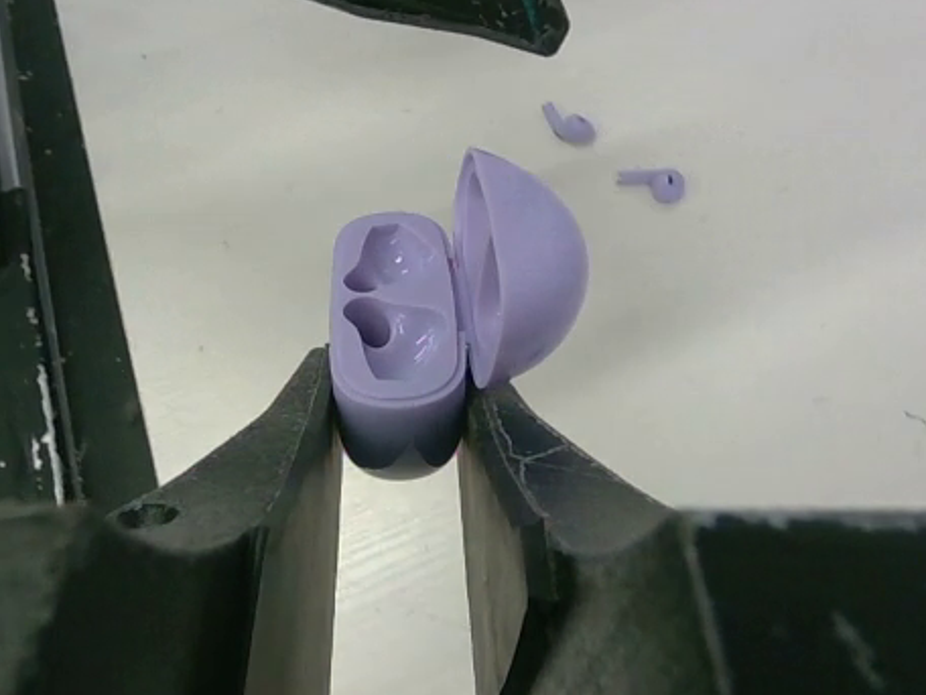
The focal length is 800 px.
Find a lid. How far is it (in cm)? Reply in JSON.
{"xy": [520, 246], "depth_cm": 11.2}
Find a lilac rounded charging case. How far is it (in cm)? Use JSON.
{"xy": [429, 313], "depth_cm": 12.4}
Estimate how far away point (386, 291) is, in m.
0.13
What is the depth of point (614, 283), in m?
0.37
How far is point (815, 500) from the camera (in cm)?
31.3
